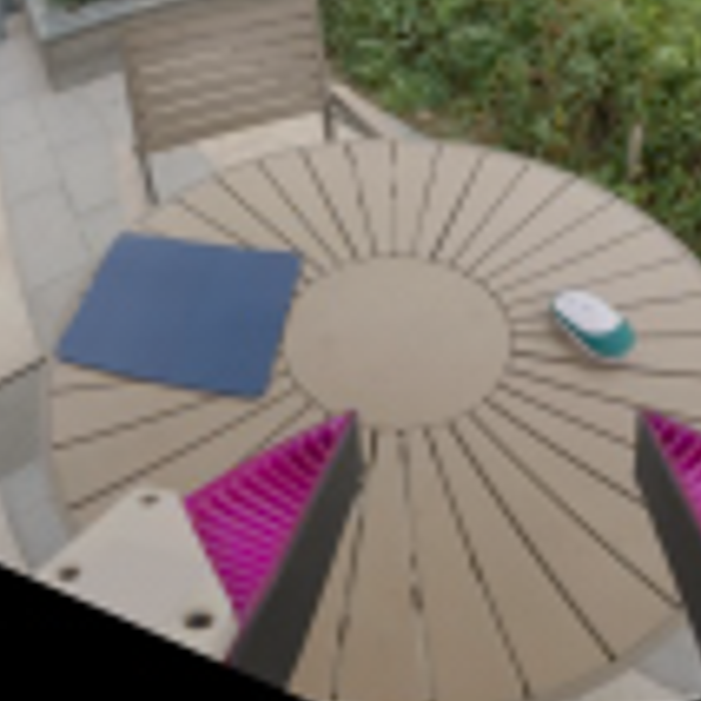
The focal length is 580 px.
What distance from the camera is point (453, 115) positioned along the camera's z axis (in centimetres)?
230.0

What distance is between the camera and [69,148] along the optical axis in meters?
2.254

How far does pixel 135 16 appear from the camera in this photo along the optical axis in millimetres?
2628

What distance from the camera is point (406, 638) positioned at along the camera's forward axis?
40.3cm

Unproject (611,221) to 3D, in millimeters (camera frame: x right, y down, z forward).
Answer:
(346, -165, 702)

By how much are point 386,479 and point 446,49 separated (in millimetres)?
2256

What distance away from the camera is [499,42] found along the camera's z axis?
2.014m

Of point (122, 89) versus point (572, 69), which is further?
point (122, 89)

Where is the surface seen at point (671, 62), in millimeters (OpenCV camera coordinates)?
(1014, -904, 1481)

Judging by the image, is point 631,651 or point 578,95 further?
point 578,95

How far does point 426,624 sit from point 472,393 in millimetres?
230

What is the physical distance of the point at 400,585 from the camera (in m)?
0.433

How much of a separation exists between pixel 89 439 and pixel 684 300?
0.667 m

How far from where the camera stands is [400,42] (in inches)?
90.82

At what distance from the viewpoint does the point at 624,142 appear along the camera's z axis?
1.733 meters

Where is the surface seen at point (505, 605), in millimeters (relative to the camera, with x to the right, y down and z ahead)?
(105, 206, 413)

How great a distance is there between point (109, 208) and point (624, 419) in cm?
195.4

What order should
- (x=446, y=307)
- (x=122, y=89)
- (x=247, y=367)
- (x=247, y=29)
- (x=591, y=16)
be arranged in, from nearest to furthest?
(x=247, y=367)
(x=446, y=307)
(x=247, y=29)
(x=591, y=16)
(x=122, y=89)

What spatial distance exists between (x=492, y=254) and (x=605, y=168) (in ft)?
4.849

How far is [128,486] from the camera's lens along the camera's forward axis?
0.492 m

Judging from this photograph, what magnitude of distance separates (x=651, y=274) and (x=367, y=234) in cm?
35.5

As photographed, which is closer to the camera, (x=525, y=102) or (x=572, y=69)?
(x=572, y=69)

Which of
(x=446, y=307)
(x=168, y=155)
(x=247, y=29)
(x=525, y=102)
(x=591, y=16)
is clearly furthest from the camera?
(x=168, y=155)
